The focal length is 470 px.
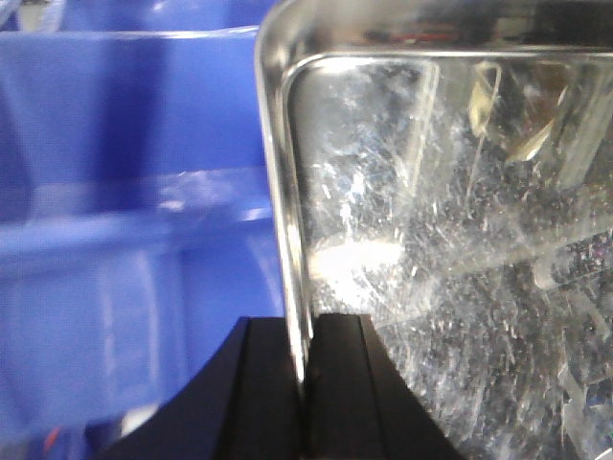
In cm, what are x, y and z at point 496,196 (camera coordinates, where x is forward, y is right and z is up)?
(19.8, 8.4, 0.5)

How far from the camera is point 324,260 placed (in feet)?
0.553

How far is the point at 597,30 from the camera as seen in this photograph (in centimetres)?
21.4

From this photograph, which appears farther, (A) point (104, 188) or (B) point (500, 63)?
(A) point (104, 188)

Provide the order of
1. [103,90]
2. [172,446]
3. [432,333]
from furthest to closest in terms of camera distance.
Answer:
[103,90], [432,333], [172,446]

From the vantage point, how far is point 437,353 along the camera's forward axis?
171 millimetres

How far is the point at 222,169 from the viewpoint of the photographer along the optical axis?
0.603 m

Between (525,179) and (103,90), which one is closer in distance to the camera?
(525,179)

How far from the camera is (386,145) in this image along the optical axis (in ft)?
0.621

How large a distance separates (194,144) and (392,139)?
1.369ft

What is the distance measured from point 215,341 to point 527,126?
258 mm

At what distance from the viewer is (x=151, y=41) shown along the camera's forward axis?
490 millimetres

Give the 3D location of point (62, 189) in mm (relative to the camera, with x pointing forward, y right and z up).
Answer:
(540, -263, 21)

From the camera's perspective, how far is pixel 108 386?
0.995 ft

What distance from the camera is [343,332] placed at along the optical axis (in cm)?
10.1

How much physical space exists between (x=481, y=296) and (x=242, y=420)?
131 mm

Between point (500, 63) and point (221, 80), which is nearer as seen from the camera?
point (500, 63)

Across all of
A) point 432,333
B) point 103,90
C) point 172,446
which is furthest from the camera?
point 103,90

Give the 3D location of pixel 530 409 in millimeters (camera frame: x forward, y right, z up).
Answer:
(175, 87, -74)

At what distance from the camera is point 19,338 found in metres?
0.270

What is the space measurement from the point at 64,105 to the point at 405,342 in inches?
17.87

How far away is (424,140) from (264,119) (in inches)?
2.70

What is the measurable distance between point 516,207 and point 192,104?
0.416 metres
